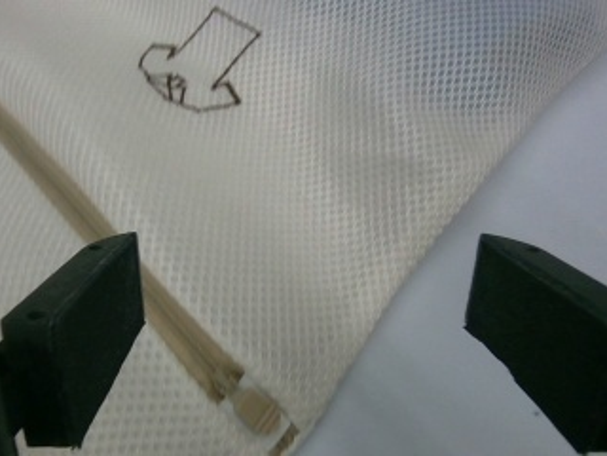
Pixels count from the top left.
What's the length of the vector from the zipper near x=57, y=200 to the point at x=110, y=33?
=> About 0.104m.
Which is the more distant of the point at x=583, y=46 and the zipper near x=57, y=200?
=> The point at x=583, y=46.
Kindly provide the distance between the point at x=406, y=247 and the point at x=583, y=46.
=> About 0.151m.
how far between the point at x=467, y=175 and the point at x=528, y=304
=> About 0.116m.
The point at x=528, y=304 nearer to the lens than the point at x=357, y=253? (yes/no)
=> Yes.
